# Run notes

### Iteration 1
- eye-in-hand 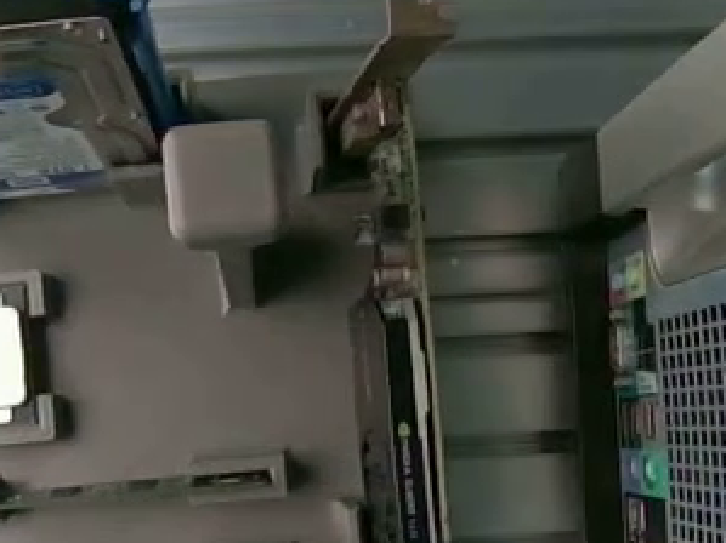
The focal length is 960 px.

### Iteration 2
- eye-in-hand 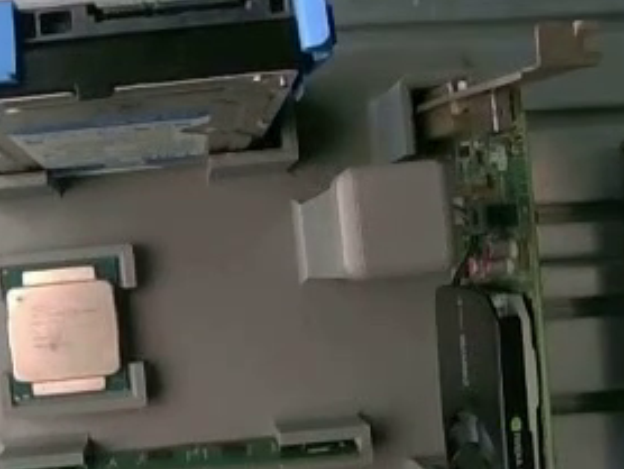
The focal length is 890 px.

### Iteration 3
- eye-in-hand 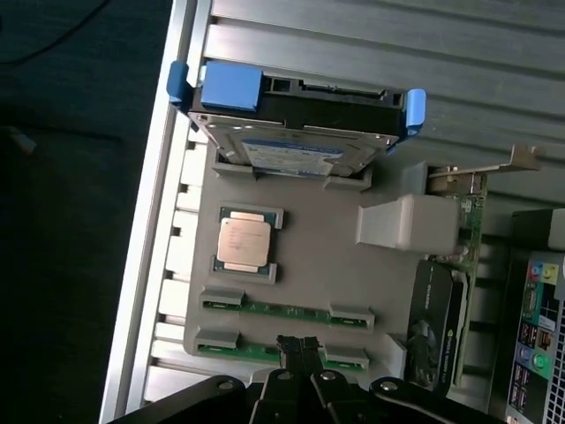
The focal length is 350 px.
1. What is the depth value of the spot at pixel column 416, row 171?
approximately 28.4 cm
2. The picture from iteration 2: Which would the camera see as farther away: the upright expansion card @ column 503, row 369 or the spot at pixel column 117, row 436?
the spot at pixel column 117, row 436
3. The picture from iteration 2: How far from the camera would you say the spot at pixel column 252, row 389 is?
approximately 35.8 cm
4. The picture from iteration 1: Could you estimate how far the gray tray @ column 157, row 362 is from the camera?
approximately 36.2 cm
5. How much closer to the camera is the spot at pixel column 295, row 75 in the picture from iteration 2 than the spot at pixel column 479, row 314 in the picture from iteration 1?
16.2 cm
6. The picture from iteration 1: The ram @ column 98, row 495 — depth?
approximately 34.9 cm
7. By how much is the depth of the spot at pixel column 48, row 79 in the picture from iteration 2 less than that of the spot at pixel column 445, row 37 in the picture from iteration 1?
6.4 cm
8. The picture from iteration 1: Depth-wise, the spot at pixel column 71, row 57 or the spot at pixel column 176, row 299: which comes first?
the spot at pixel column 71, row 57
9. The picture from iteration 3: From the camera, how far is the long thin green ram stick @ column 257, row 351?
approximately 29.1 cm
